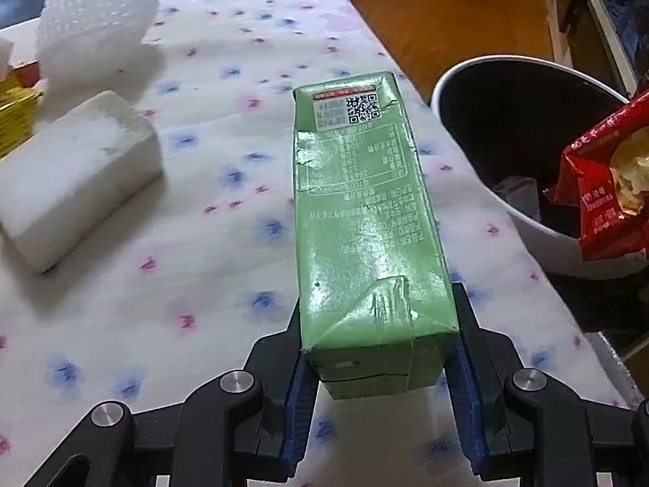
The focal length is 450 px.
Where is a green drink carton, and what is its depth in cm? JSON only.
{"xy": [377, 307], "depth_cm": 9.1}
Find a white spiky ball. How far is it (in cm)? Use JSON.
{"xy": [94, 24], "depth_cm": 20.1}
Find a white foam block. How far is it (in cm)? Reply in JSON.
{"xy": [98, 155], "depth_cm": 15.9}
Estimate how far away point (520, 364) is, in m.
0.084
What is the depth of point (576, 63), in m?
1.091
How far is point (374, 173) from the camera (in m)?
0.115
